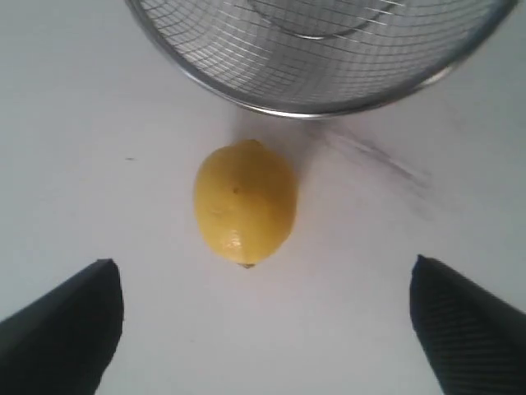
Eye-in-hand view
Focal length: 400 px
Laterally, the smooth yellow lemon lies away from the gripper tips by 0.4 inches left.
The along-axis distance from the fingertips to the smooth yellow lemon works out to 3.2 inches.
